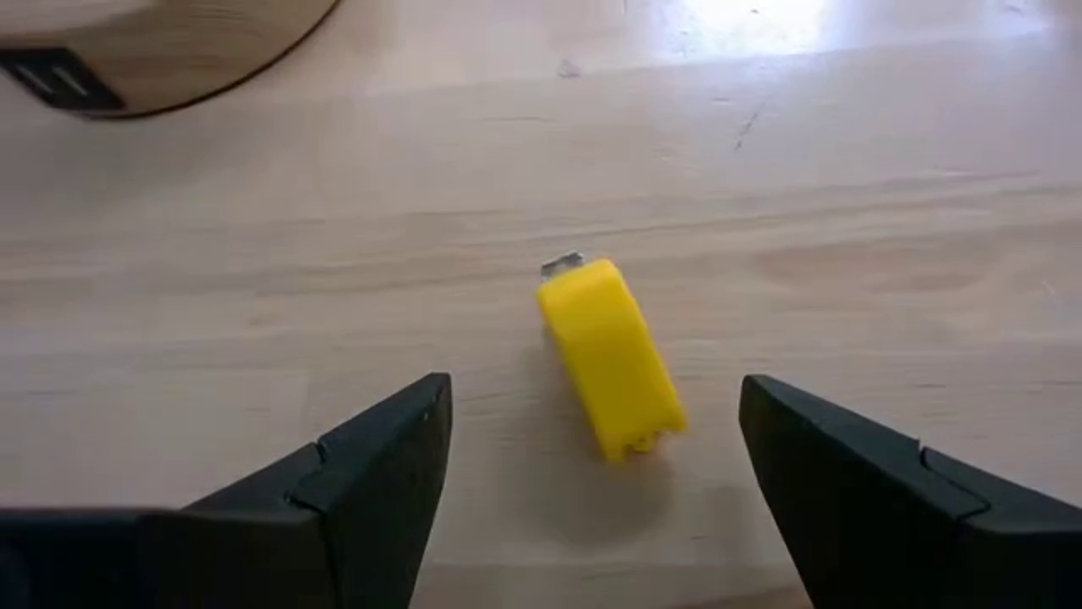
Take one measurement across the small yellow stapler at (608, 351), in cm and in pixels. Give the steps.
True size ≈ 1.8 cm
Edge pixels: (565, 371), (650, 333)
Size in pixels = √((650 - 565)² + (371 - 333)²) = 93 px
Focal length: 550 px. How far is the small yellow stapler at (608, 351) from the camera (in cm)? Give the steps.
Depth = focal length · true size / size in pixels = 550 · 1.8 / 93 = 10.6 cm
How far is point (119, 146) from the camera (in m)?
0.175
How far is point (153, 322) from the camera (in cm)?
14.6
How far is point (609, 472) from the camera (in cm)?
11.8
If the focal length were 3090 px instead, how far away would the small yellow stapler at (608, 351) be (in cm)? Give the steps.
Depth = focal length · true size / size in pixels = 3090 · 1.8 / 93 = 59.8 cm
